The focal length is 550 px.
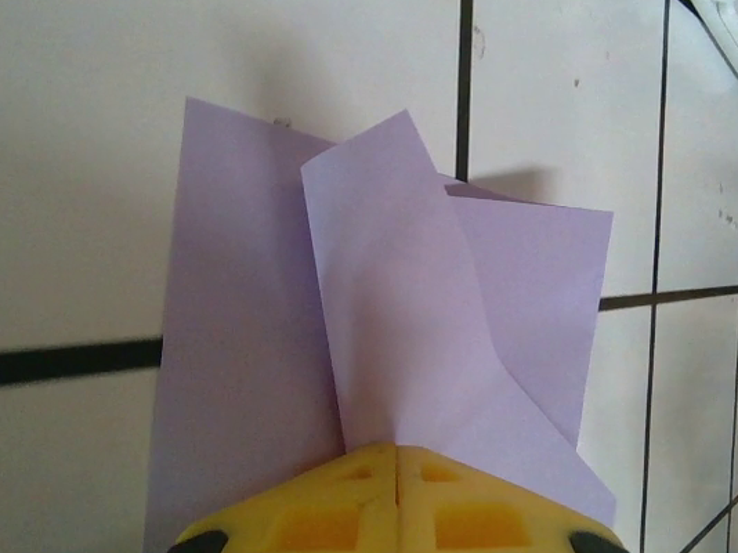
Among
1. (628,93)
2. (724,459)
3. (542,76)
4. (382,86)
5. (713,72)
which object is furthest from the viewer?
(724,459)

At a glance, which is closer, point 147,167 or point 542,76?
point 147,167

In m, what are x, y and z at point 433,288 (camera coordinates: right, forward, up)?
(0.011, 0.096, -0.002)

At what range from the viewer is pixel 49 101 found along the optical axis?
0.061m

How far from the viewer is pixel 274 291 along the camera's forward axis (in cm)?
8.1

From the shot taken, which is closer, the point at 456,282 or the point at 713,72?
the point at 456,282

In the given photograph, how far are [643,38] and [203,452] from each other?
0.165m

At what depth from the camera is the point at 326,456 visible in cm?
8.9

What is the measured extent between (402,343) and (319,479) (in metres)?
0.027

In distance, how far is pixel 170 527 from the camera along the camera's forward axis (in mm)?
73

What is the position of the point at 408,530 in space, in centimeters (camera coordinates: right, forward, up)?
(0.5, 6.4, -3.0)

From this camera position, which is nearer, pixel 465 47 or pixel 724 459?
pixel 465 47

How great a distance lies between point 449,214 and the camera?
0.310 feet

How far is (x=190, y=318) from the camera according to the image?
0.240 feet

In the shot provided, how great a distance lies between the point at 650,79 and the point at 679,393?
11.1 cm

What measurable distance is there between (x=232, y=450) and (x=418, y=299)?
3.8 cm

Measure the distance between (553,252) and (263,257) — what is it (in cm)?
6.9

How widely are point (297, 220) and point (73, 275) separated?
0.032 m

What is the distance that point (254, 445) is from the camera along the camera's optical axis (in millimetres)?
80

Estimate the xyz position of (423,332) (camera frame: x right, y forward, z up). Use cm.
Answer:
(1.0, 9.6, -1.0)

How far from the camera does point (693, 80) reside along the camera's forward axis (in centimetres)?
18.9

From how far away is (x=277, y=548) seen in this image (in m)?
0.065

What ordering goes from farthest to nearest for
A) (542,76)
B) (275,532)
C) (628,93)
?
(628,93)
(542,76)
(275,532)
